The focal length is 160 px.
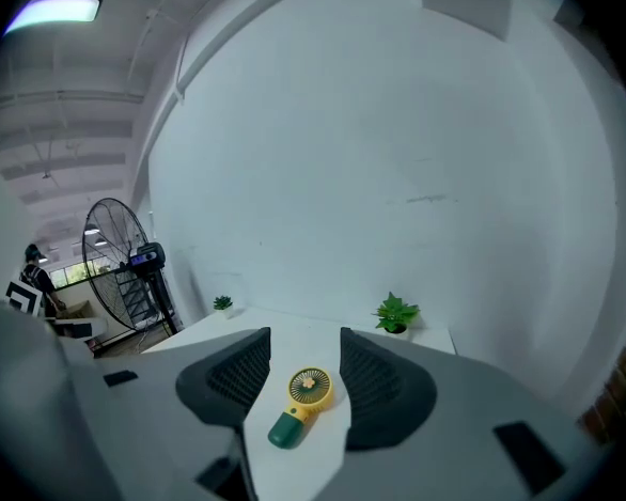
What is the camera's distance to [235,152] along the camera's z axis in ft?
1.554

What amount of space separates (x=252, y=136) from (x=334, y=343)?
0.634 m

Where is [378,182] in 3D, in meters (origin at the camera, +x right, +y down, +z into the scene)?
(0.138, -0.142, 0.311)

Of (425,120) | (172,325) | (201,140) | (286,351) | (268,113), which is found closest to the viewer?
(425,120)

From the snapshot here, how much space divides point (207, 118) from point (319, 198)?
68.0cm

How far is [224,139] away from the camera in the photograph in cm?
48.6

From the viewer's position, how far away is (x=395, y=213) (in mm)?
309

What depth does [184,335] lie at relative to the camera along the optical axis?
1.370 ft

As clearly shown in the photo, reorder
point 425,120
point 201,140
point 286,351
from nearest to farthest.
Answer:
point 425,120
point 286,351
point 201,140

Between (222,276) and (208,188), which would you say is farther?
(222,276)

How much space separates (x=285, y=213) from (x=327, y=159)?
0.176 meters

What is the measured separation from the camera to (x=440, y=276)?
0.947 ft

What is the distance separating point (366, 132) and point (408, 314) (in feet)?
1.272

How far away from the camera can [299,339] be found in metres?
0.385

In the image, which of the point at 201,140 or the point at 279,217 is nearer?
the point at 279,217

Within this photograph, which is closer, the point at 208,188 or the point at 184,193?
the point at 208,188

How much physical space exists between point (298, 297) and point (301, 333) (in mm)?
109

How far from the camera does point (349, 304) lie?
401 millimetres

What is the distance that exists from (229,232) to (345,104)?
0.554m

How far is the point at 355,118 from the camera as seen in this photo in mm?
295

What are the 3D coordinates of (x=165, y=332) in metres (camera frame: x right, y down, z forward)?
(-1.711, 0.964, 1.342)

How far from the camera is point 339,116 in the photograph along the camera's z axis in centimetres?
30.9

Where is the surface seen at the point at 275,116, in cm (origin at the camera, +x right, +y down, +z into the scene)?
(-10.6, -38.4, 37.9)
